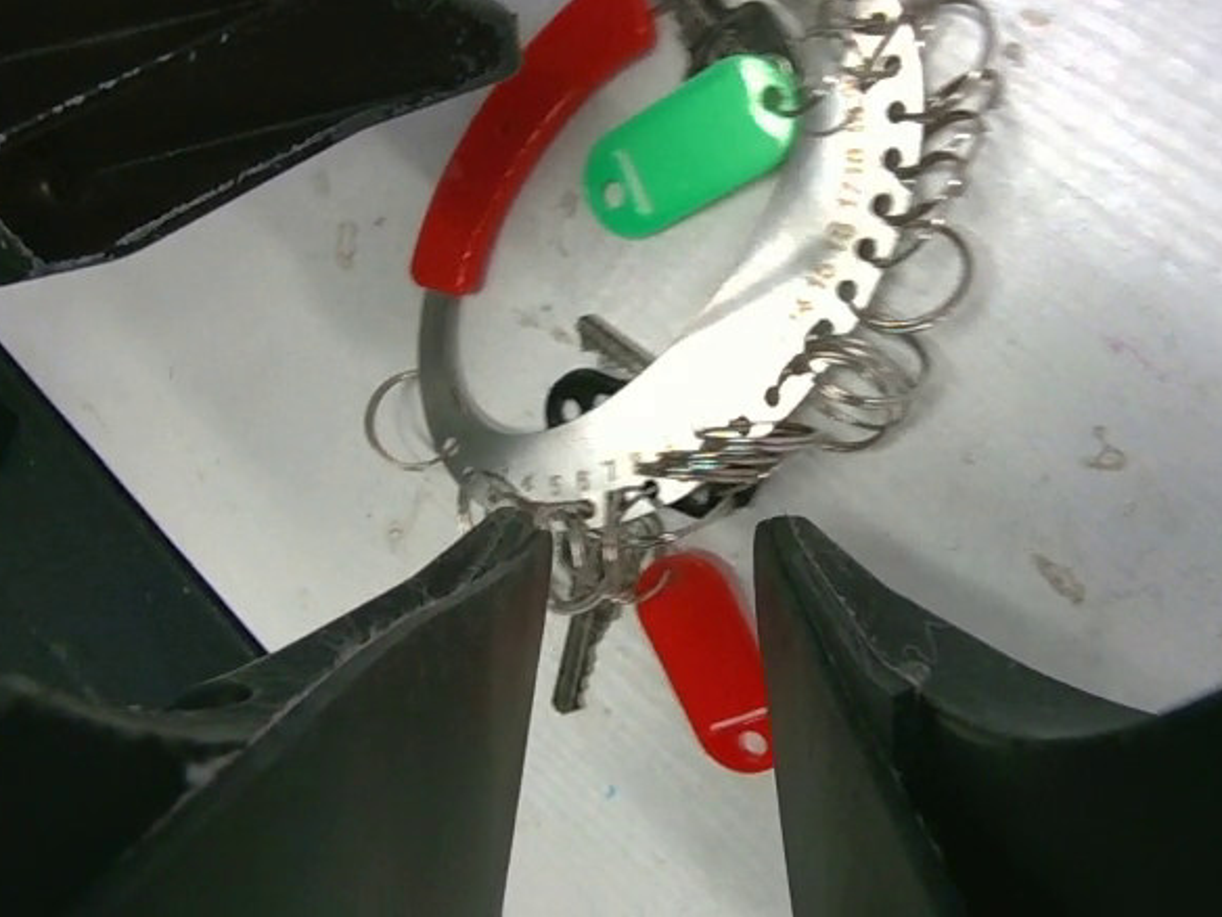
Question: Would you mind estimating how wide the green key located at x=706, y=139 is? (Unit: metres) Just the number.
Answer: 0.022

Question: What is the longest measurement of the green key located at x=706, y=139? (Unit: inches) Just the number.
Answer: 1.9

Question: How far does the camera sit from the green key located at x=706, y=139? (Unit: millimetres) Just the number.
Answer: 174

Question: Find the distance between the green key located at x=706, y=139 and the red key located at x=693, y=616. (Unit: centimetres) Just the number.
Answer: 9.5

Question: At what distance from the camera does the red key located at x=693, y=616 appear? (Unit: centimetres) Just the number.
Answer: 18.8

